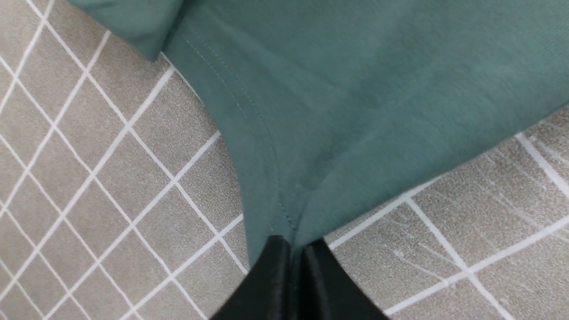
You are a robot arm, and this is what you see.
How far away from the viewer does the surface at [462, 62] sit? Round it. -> about 0.14 m
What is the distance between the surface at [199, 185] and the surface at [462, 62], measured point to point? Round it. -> about 0.14 m
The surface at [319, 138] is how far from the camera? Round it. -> about 0.16 m
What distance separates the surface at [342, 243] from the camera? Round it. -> about 0.19 m
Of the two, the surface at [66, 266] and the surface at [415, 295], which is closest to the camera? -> the surface at [415, 295]
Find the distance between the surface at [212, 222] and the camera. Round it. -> about 0.22 m
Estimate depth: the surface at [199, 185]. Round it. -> about 0.21 m
